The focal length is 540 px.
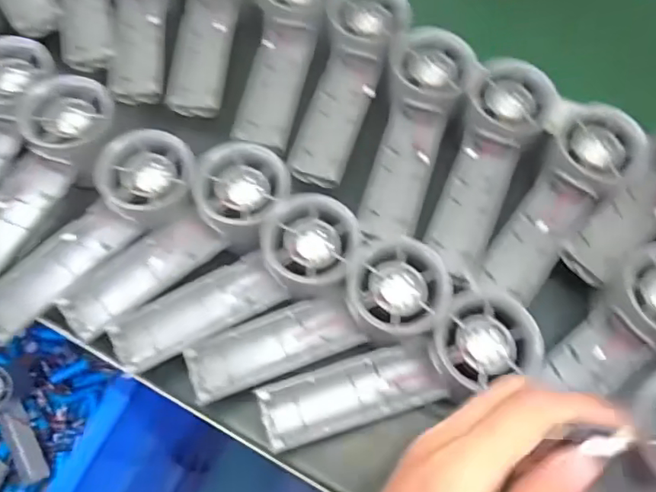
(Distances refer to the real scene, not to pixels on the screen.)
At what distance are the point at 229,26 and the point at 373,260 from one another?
8.75 inches

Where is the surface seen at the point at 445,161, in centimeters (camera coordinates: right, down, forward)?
(8.1, -5.8, 37.4)

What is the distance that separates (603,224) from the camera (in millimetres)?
355

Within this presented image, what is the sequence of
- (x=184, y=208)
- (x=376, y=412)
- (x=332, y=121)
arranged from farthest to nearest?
1. (x=332, y=121)
2. (x=184, y=208)
3. (x=376, y=412)

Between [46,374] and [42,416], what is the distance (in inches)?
2.24

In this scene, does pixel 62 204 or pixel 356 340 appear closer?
pixel 356 340

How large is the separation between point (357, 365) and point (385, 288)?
0.158 ft

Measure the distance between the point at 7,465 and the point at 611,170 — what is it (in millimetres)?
731

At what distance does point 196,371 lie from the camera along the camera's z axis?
32.2cm

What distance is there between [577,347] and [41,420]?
0.659 m

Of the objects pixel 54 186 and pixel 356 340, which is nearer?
pixel 356 340

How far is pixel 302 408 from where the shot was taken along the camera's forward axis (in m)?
0.315

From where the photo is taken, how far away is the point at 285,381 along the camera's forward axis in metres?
0.314

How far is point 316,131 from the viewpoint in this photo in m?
0.389

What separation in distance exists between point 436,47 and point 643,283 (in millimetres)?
208

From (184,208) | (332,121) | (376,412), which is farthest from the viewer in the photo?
(332,121)

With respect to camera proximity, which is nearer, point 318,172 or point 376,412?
point 376,412

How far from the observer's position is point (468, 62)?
0.380 m

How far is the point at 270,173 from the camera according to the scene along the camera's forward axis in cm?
34.9

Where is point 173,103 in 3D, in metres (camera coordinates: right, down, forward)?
(-0.112, -0.103, 0.392)

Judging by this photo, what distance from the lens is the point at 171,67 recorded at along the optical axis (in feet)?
1.333

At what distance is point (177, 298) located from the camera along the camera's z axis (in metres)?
0.337

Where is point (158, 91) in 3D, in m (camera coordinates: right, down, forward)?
(-0.124, -0.113, 0.398)
